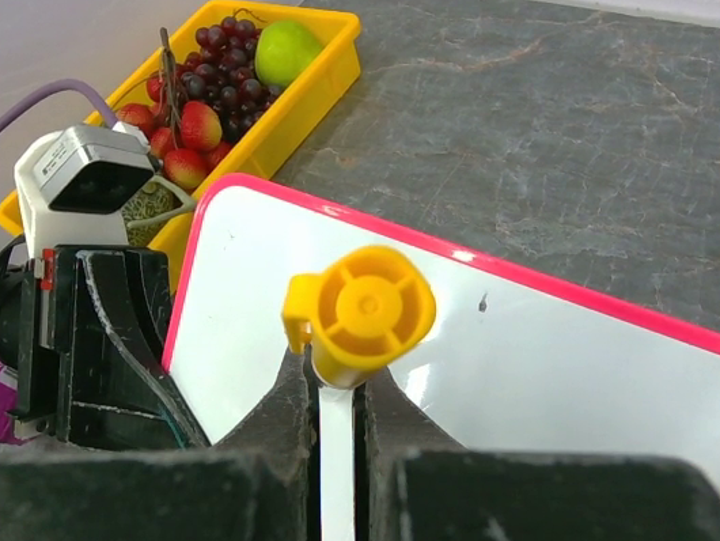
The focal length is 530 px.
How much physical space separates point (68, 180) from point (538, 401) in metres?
0.224

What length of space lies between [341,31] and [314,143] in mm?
110

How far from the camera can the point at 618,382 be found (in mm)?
161

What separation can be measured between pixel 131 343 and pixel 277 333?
0.081 metres

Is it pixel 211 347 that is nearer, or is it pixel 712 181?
pixel 211 347

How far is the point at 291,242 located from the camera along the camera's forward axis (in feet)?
0.732

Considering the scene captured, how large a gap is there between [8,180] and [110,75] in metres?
0.173

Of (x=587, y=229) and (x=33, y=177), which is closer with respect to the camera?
(x=33, y=177)

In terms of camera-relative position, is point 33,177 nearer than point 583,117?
Yes

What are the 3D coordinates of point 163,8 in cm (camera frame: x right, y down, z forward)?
(-24.2, -32.3, 65.6)

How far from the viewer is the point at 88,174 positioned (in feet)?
0.815

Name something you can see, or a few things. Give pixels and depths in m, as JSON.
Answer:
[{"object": "fruit tray", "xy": [325, 78], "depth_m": 0.533}]

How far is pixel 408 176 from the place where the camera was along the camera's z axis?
481 mm

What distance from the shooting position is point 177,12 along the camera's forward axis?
67.1 cm

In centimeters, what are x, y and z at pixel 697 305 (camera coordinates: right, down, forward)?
(21.8, 2.2, 34.4)

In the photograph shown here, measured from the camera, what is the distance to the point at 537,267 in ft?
1.290

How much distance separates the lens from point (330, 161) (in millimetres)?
523

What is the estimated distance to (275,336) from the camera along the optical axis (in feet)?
0.742
